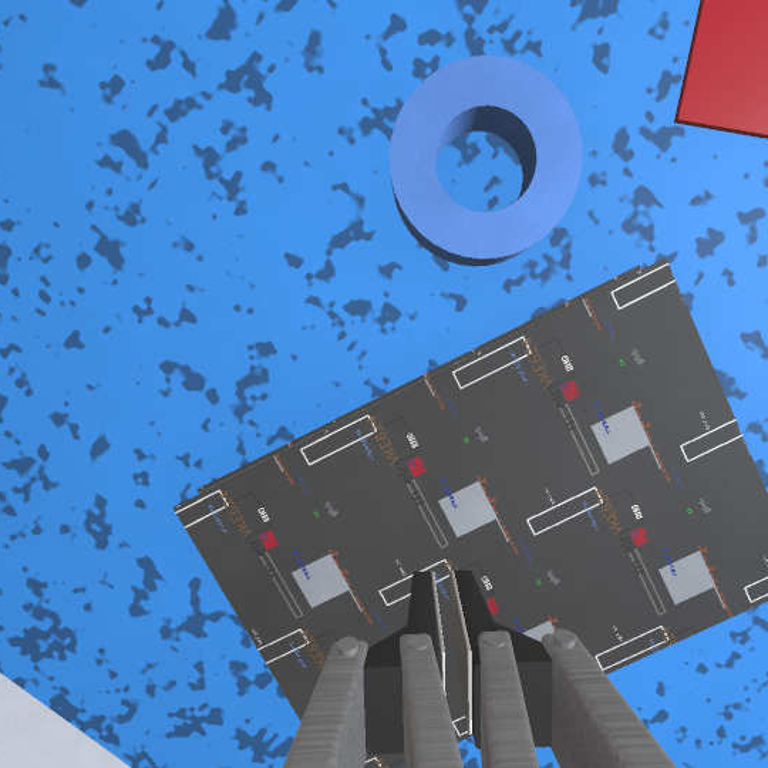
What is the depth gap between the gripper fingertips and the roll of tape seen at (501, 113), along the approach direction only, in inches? 1.0in
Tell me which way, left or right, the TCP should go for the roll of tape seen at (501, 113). right
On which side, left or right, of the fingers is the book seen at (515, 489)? right
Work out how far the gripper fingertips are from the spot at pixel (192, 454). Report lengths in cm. 10.8cm
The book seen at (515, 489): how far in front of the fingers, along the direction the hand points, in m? 0.025m
